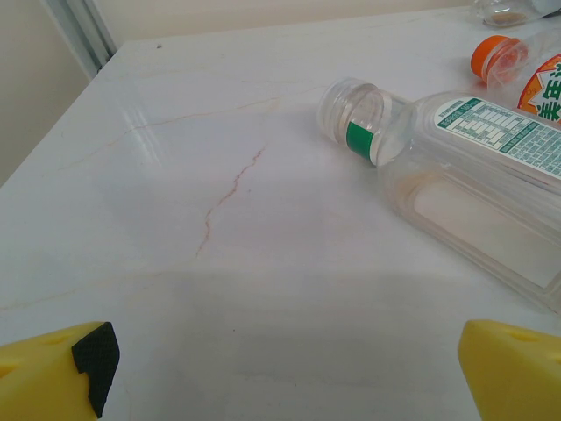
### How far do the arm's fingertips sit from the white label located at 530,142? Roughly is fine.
approx. 0.13 meters

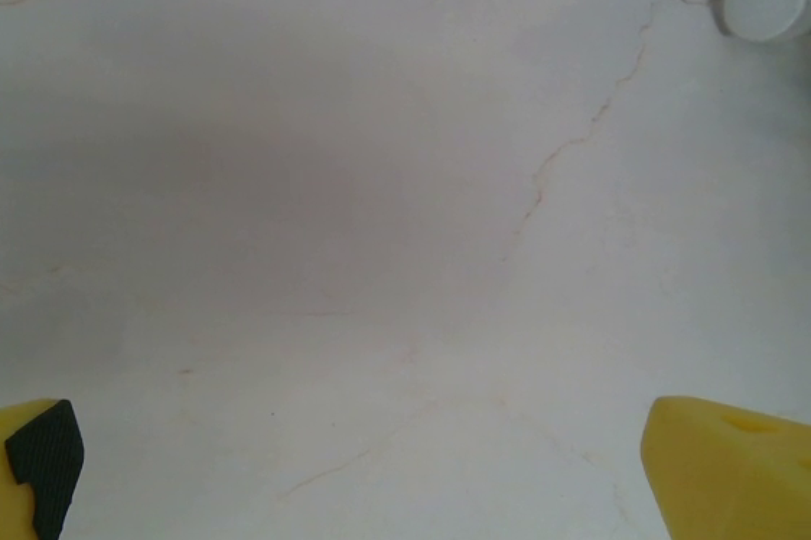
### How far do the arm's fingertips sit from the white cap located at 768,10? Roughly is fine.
approx. 0.31 meters

